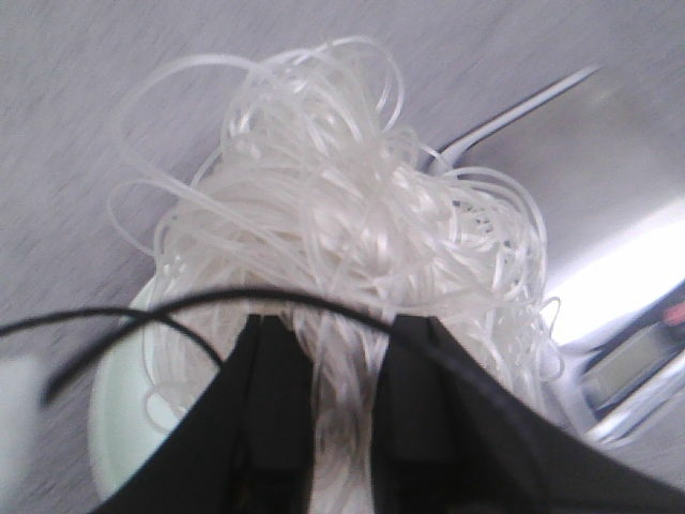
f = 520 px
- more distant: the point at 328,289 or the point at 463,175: the point at 463,175
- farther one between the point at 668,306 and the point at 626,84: the point at 626,84
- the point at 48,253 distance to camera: 30.2 centimeters
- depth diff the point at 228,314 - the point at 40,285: -16.2 centimeters
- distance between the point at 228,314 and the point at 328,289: 3.4 centimeters
